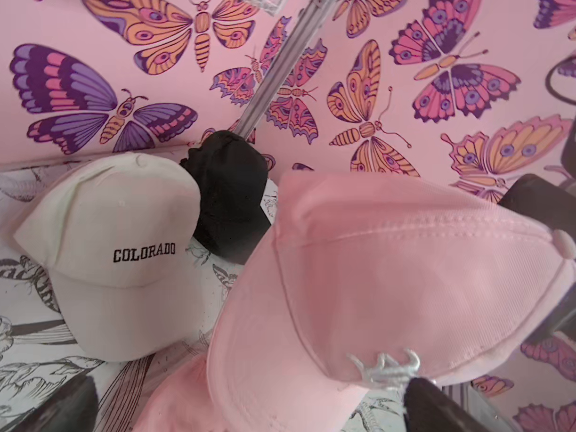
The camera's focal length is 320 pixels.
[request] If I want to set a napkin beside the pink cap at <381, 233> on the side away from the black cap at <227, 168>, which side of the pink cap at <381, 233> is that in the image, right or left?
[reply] right
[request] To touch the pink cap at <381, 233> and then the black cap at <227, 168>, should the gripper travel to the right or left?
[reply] left
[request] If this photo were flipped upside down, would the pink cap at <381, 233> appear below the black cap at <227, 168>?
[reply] no
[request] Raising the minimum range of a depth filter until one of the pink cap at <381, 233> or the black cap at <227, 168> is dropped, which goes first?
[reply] the pink cap
